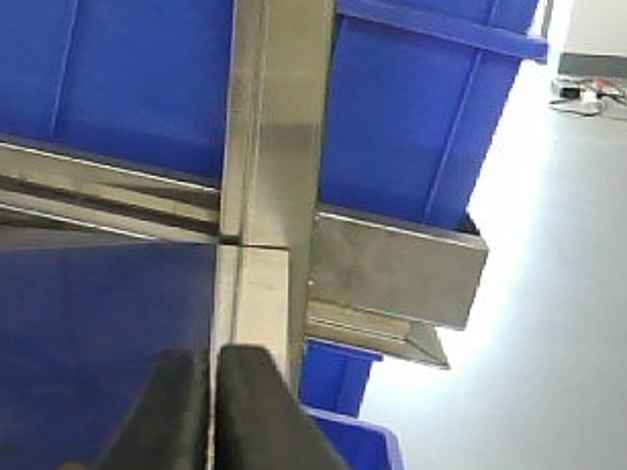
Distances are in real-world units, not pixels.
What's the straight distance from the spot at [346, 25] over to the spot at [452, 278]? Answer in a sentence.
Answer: The segment joining the spot at [346, 25] and the spot at [452, 278] has a length of 0.198m.
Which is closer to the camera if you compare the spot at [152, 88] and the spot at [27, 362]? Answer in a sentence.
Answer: Between the spot at [152, 88] and the spot at [27, 362], the lens is nearest to the spot at [27, 362].
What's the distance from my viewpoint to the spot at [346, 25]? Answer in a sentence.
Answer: The image puts the spot at [346, 25] at a depth of 0.722m.
